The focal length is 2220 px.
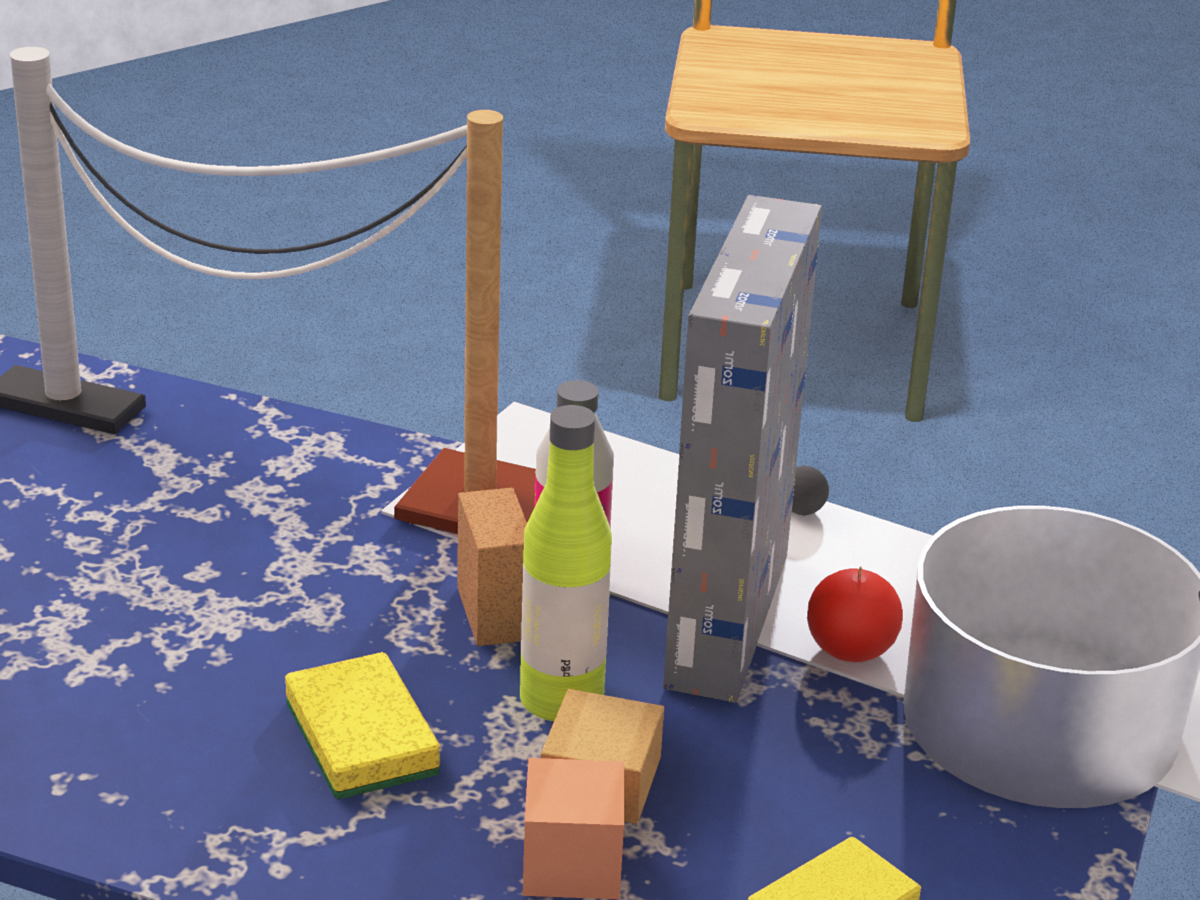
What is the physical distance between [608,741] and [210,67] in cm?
329.1

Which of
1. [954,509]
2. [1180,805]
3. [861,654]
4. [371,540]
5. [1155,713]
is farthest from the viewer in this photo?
[954,509]

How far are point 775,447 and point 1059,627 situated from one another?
274 millimetres

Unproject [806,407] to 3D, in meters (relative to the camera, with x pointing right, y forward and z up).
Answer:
(0.319, 3.428, 0.066)

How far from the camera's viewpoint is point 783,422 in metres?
1.569

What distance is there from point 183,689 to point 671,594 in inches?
13.87

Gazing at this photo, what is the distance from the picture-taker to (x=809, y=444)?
333.4cm

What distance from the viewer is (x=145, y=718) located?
1.541 meters

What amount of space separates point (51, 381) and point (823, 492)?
0.651 m

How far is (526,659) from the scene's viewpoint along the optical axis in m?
1.546

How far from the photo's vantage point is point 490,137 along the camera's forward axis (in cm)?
160.6

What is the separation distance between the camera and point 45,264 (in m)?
1.804

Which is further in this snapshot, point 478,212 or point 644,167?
point 644,167

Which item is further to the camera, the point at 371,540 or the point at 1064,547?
the point at 371,540

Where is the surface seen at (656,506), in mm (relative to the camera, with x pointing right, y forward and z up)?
(46, 1794, -46)

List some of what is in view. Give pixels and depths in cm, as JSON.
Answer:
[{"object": "pot", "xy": [1061, 619], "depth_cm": 164.2}, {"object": "sponge", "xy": [362, 725], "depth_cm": 150.3}]

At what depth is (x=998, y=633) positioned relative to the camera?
5.418ft

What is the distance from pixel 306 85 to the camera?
4.449m
